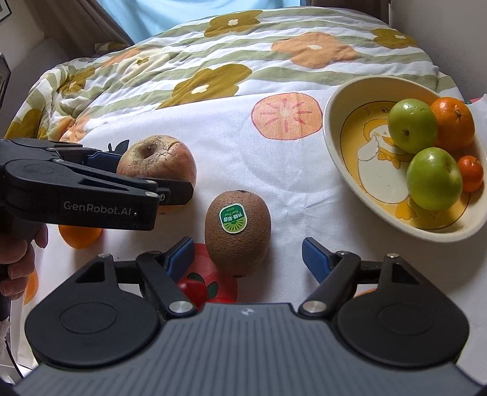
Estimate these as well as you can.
[INFO] width of the brown stickered fruit at column 237, row 253 in scene: 0.046 metres
[INFO] the small orange at column 76, row 237 to the brown stickered fruit at column 237, row 253 straight line: 0.172 metres
[INFO] closer one (the brown stickered fruit at column 237, row 253, the small orange at column 76, row 237): the brown stickered fruit
